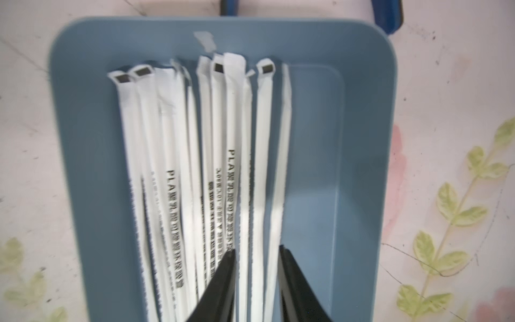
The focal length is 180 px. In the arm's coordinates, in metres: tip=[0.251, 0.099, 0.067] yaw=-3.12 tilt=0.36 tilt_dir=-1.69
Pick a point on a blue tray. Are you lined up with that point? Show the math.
Blue tray: at (338, 55)
Going straight down, the gripper lands at: (252, 218)
Offset right in the picture ≈ 0.057 m
Offset up in the picture ≈ 0.113 m
Picture right, in the arm's axes = (cos(yaw), sin(yaw)) = (cos(-3.12), sin(-3.12)) = (-1.000, -0.022)
Picture up, in the arm's axes = (-sin(yaw), cos(yaw)) = (0.022, -1.000)
Move = offset right × picture right + offset up × picture up = 0.057 × (-1.000, -0.022) + 0.113 × (0.022, -1.000) = (-0.055, -0.114) m
Goal = tip + move = (0.251, 0.099) + (-0.055, -0.114) = (0.196, -0.015) m
Length of the move = √((-0.055)² + (-0.114)²) = 0.127 m
Lined up (within 0.02 m)? 0.127 ≥ 0.02, so no
